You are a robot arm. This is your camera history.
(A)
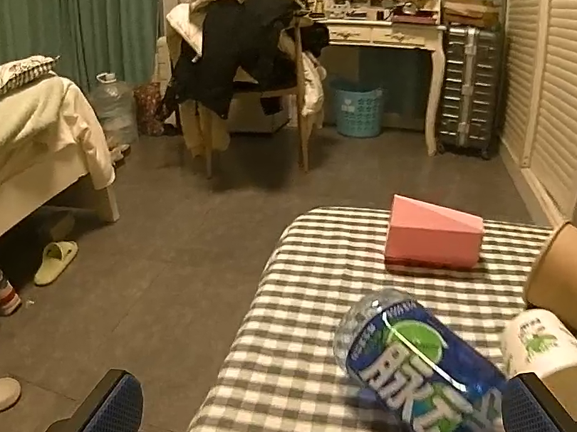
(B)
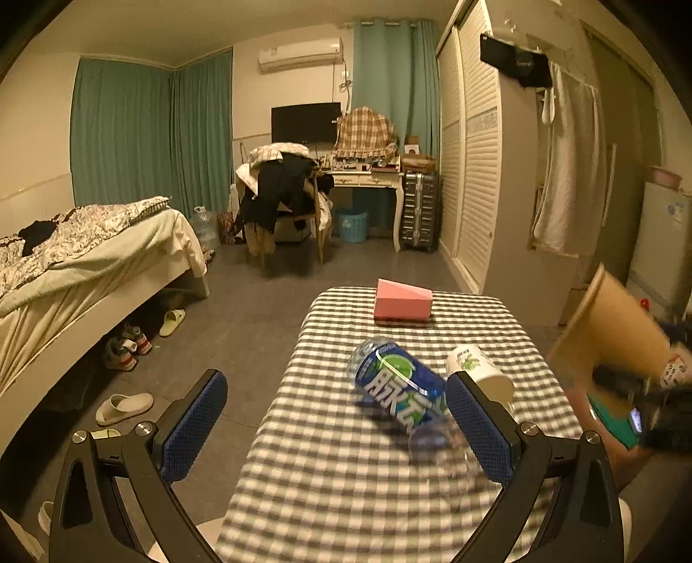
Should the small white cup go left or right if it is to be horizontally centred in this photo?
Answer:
left
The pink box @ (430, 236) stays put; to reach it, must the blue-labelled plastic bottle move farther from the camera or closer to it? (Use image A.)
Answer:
farther
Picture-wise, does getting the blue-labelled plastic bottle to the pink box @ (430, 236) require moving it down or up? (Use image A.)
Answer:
up
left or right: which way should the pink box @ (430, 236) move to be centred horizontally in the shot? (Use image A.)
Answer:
left
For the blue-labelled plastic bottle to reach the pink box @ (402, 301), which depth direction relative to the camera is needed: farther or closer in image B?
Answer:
farther
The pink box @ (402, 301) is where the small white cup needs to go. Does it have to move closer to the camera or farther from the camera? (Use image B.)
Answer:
farther
